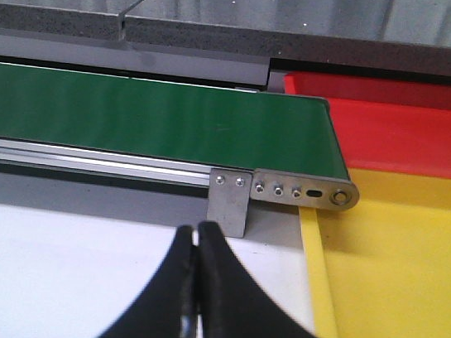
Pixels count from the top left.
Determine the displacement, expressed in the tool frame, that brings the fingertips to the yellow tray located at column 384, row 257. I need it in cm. right 15.4, down 13.2, forward 18.0
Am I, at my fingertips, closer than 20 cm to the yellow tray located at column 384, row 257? nope
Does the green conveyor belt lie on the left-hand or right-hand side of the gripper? left
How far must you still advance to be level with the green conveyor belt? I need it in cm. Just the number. 26.5
